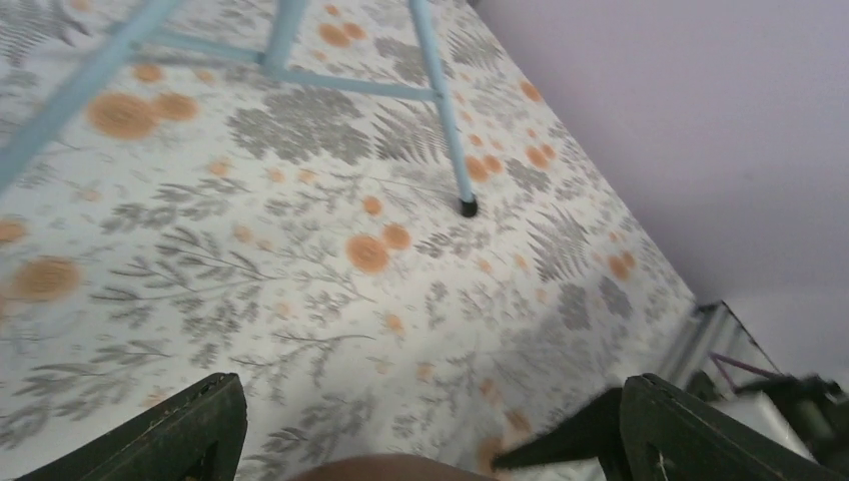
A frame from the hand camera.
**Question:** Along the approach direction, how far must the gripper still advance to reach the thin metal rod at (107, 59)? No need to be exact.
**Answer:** Around 17cm to go.

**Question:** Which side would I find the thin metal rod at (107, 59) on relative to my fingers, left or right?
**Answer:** That's left.

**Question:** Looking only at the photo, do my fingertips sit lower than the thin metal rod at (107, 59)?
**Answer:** Yes.

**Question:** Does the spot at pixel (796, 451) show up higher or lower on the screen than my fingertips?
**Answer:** The spot at pixel (796, 451) is lower in the photo.

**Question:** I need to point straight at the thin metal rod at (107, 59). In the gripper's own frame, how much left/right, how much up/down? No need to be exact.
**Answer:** Move the gripper 17cm to the left and 6cm up.

